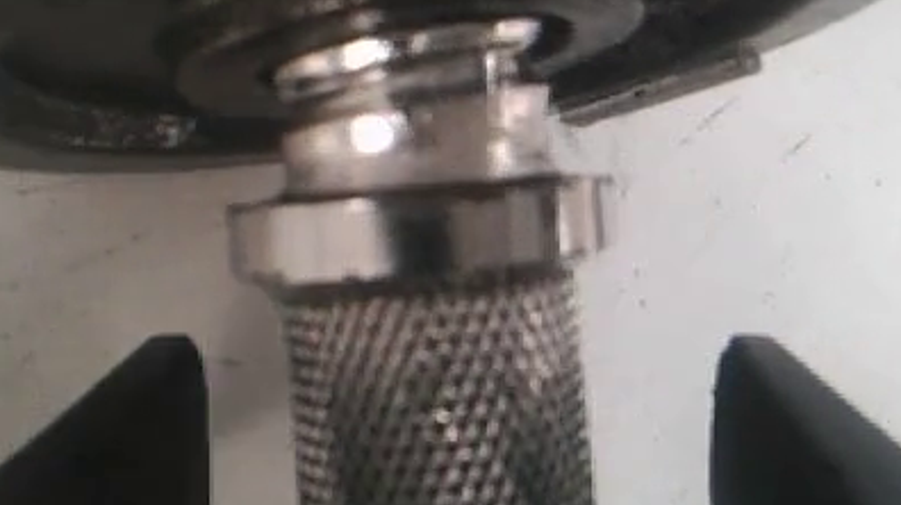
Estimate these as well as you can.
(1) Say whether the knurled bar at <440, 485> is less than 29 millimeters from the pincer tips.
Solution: nope
